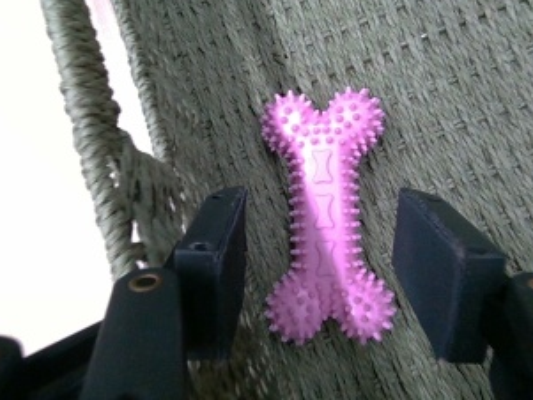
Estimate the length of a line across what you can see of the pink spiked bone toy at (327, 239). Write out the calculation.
True size ≈ 9.2 cm
Endpoints: (324, 113), (330, 316)
Apparent size = sqrt((330 - 324)^2 + (316 - 113)^2) = 203 px
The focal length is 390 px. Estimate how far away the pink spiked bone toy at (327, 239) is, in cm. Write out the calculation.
Distance from the camera = focal length * true size / apparent size = 390 * 9.2 / 203 = 17.7 cm
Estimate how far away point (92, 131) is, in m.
0.10
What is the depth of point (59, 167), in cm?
23.6
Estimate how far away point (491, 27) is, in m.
0.20
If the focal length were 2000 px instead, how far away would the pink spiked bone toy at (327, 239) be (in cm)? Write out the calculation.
Distance from the camera = focal length * true size / apparent size = 2000 * 9.2 / 203 = 90.6 cm
